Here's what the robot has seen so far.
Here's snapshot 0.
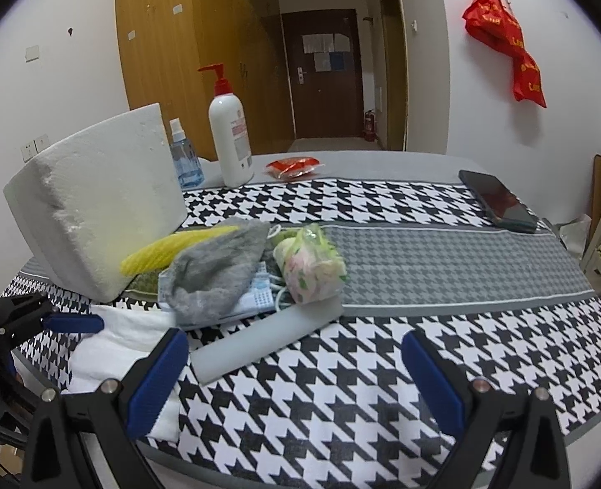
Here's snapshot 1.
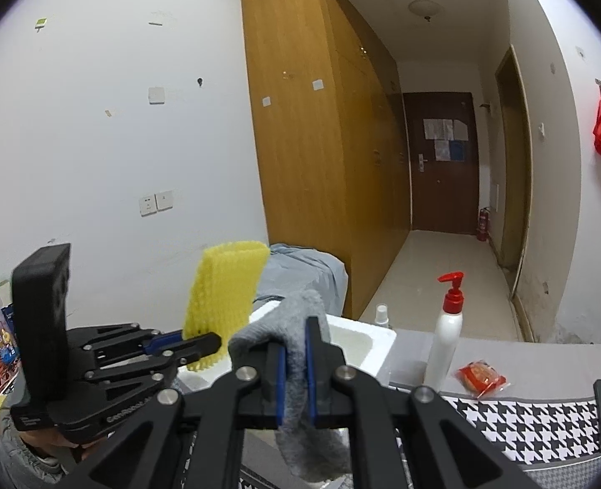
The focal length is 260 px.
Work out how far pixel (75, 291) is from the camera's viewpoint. About 712 mm.
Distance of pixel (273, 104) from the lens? Looks like 1398 mm.
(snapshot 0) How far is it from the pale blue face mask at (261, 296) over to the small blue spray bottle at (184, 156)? That's roughly 341 mm.
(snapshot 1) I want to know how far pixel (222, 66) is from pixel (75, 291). I get 1427 mm.
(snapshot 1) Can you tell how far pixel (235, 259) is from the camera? 174 mm or so.
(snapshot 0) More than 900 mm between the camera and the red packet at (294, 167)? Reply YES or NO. NO
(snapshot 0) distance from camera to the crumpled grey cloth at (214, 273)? I'd say 163 mm.
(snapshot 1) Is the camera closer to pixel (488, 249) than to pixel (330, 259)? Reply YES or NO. NO
